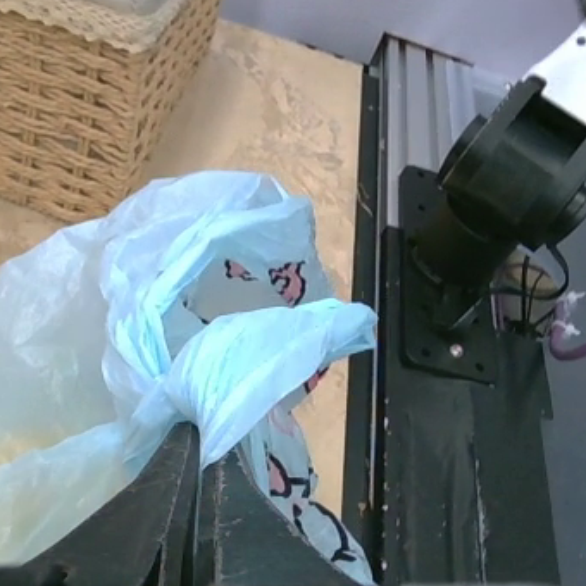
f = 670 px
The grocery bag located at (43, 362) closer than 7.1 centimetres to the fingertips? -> no
